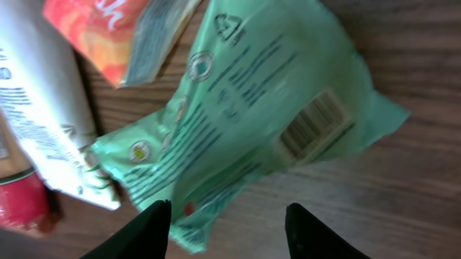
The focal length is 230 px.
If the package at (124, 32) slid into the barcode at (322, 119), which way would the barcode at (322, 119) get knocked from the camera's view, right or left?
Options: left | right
right

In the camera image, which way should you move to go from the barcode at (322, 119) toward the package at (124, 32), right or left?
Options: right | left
left

